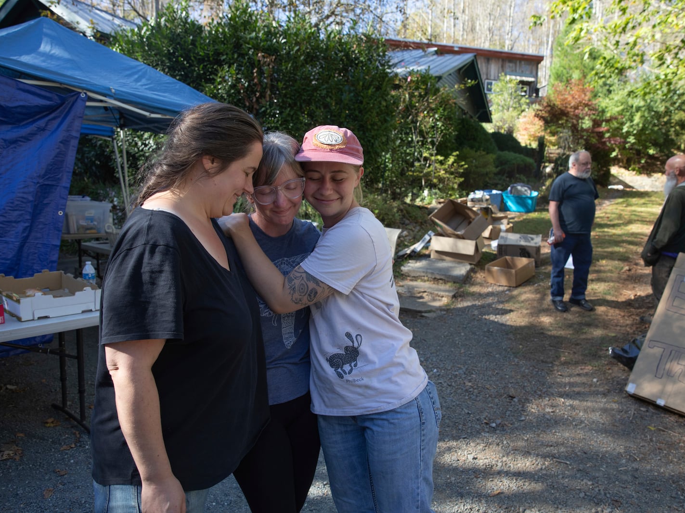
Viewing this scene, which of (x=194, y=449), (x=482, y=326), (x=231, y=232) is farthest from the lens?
(x=482, y=326)

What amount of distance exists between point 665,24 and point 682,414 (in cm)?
616

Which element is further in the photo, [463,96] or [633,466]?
[463,96]

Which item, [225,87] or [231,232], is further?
[225,87]

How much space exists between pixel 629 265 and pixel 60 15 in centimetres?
1337

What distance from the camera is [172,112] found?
17.1 ft

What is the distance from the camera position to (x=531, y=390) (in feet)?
14.1

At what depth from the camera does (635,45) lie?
7773mm

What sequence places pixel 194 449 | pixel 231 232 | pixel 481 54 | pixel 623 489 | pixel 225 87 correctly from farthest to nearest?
pixel 481 54, pixel 225 87, pixel 623 489, pixel 231 232, pixel 194 449

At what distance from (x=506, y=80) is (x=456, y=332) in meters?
24.5

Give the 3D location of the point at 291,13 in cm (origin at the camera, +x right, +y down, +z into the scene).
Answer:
(-115, -551, 1156)

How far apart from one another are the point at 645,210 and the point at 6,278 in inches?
610

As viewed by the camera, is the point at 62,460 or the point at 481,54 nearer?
the point at 62,460

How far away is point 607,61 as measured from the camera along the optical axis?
318 inches

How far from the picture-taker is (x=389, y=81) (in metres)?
8.85

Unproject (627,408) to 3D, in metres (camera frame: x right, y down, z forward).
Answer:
(2.26, 1.20, 3.96)

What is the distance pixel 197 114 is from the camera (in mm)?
1334

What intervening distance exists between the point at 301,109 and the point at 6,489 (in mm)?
6264

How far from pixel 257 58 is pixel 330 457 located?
22.9ft

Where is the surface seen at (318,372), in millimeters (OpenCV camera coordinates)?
(-77, 375, 1649)

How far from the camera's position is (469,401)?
4.12 metres

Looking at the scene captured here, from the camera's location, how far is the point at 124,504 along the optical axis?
1232 mm

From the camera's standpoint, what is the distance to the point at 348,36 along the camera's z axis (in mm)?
8688
